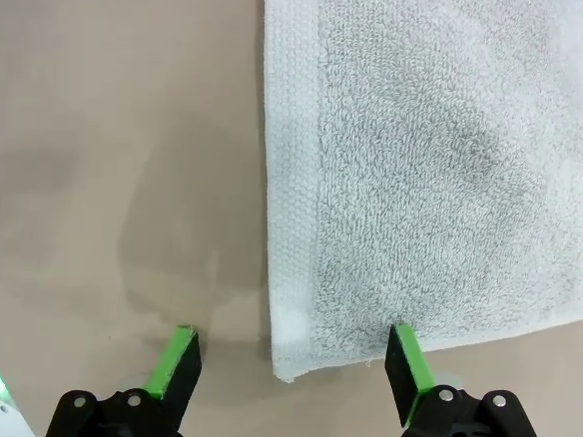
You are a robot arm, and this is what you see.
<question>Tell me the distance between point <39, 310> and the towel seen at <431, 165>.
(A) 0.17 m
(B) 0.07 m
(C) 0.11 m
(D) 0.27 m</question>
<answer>A</answer>
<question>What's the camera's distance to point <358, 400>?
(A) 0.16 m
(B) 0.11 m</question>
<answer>A</answer>
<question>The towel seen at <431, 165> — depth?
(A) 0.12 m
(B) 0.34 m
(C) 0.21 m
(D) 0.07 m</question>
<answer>A</answer>
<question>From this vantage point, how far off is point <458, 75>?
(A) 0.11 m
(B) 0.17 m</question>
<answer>A</answer>
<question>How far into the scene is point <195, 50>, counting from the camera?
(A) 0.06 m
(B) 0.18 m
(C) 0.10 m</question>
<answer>C</answer>
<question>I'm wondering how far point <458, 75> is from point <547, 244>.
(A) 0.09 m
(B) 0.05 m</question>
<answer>A</answer>
